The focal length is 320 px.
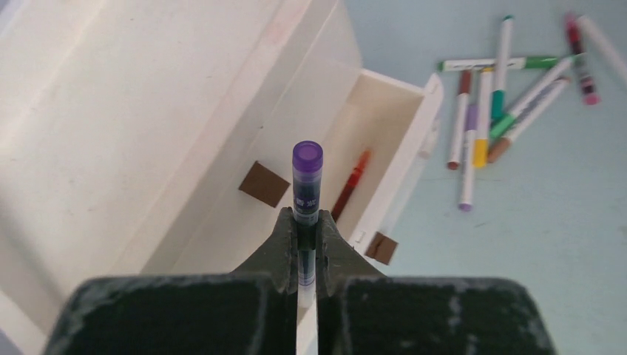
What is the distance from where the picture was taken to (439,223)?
35.0 cm

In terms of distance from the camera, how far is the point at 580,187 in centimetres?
31.7

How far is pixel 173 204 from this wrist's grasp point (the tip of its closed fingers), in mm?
71

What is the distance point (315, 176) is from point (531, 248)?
12.40 inches

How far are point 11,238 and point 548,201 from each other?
0.45 metres

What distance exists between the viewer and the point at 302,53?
18.4 centimetres

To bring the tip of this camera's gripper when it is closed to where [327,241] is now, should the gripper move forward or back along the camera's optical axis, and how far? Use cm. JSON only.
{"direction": "back", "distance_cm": 4.8}

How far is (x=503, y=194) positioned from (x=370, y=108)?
17.4 centimetres

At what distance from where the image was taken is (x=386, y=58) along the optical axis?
427 mm

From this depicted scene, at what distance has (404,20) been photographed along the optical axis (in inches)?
17.13

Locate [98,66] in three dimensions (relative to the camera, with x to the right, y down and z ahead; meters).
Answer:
(-0.156, -0.080, 0.226)

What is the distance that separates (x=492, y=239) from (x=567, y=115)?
6.22 inches

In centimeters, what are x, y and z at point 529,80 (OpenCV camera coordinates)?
(24.5, -11.2, 36.0)

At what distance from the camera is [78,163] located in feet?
0.67

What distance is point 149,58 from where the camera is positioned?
8.30 inches

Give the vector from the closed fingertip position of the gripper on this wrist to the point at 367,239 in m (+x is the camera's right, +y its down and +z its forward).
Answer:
(0.038, 0.025, 0.074)

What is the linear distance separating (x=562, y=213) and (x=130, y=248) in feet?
1.23

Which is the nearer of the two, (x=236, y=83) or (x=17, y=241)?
(x=236, y=83)

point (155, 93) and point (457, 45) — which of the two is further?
point (457, 45)

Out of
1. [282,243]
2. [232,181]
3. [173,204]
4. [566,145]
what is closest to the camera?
[282,243]

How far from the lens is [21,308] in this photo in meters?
0.17

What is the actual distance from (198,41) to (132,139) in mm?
74

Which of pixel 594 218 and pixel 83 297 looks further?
pixel 594 218

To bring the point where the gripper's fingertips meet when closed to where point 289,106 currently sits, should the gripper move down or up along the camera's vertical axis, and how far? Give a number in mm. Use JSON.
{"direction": "up", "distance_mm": 62}

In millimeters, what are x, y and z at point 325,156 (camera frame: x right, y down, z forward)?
(11, -22, 321)

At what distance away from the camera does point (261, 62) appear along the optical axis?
168mm

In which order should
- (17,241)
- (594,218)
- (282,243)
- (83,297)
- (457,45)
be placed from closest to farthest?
(83,297) < (282,243) < (17,241) < (594,218) < (457,45)
